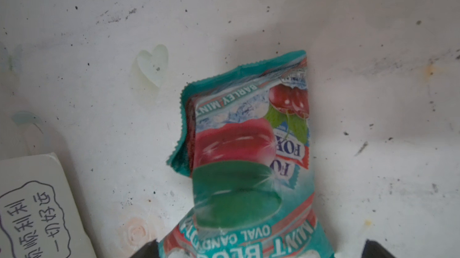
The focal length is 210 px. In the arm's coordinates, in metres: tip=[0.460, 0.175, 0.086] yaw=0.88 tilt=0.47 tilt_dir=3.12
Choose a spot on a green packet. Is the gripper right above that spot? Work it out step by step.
Green packet: pixel (251, 232)
Going straight down, the gripper lands at: (263, 243)
Offset right in the image ~ -0.005 m
Offset up in the image ~ 0.005 m
Image right, in the arm's axes = (cos(yaw), sin(yaw)) = (cos(0.88), sin(0.88)) = (0.637, 0.771)
Image up, in the arm's axes = (-sin(yaw), cos(yaw)) = (-0.771, 0.637)
Move = offset right * image right + offset up * image up = -0.005 * (0.637, 0.771) + 0.005 * (-0.771, 0.637) = (-0.007, -0.001) m
Goal = tip + move = (0.460, 0.175) + (-0.007, -0.001) = (0.453, 0.174) m
Distance to move = sqrt((-0.007)**2 + (-0.001)**2) = 0.007 m
Lined up (within 0.02 m)? 0.007 < 0.02, so yes
